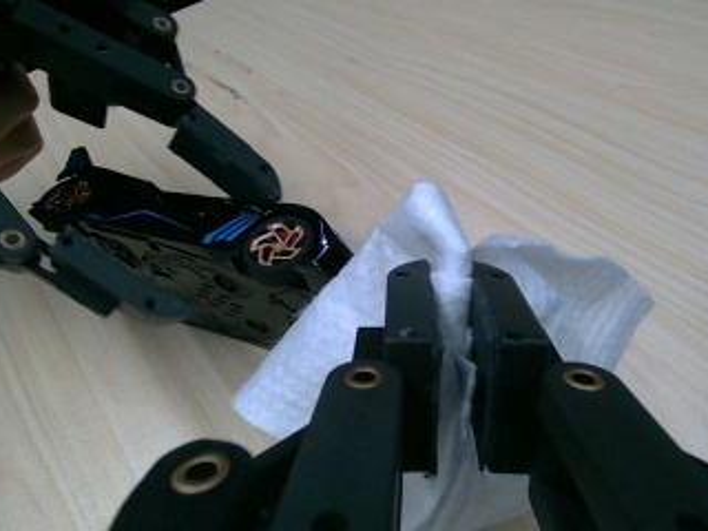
Query: Give me the range from the camera to the wet wipe seen at (549, 299). Use m. Leave out the unit.
Result: 0.118
Query: Work out how far the spot at (47, 459) is from the camera's viewpoint. Use m. Leave out the unit.
Result: 0.187
Query: Please report the distance between the lens and the spot at (237, 271). Use m. Leave out the unit.
Result: 0.150
